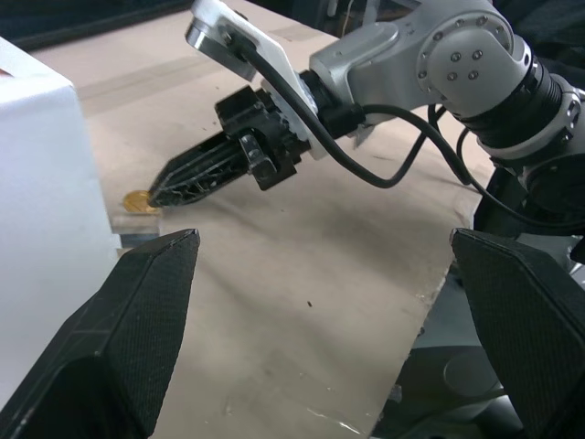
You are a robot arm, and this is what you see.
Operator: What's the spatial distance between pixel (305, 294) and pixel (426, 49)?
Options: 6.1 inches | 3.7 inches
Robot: 6.1 inches
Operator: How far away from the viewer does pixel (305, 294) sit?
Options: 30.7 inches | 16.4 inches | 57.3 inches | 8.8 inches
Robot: 8.8 inches
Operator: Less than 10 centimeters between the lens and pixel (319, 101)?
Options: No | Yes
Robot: No
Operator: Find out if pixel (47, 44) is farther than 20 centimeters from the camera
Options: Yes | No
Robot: Yes
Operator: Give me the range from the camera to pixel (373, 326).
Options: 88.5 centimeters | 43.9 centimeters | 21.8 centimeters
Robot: 21.8 centimeters
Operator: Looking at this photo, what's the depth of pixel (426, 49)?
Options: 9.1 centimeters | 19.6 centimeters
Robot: 19.6 centimeters
